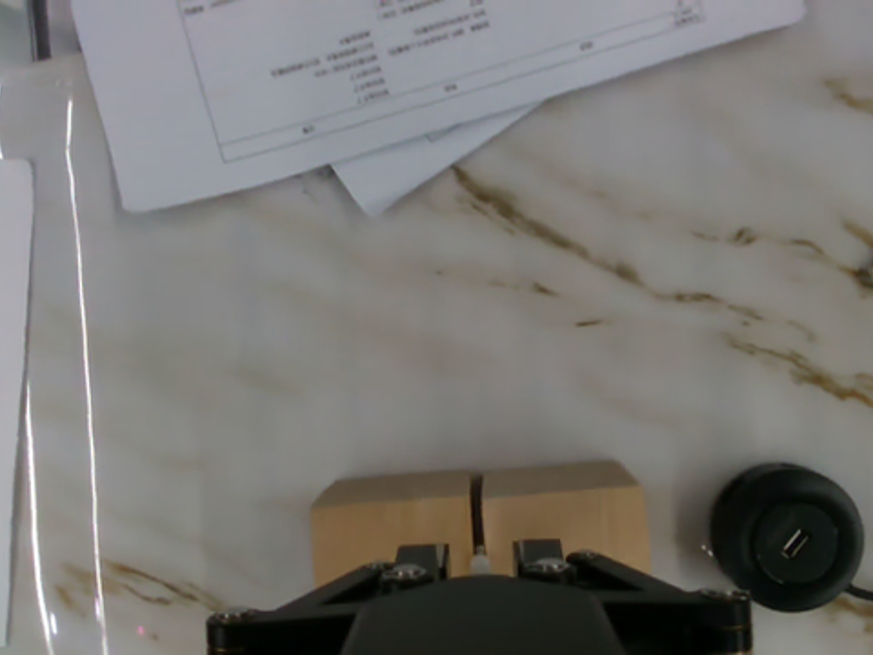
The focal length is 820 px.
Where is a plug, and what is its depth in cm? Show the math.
Pixel: (784, 517)
Opposite edges: (712, 537), (862, 537)
Span in the image = 862 − 712 = 150 px
Physical span ≈ 6.0 cm
Distance from the camera = focal length × physical span ÷ span in the image = 820 × 6.0 ÷ 150 = 32.8 cm
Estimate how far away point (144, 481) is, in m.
0.359
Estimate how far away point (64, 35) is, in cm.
35.9
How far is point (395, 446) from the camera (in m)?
0.360
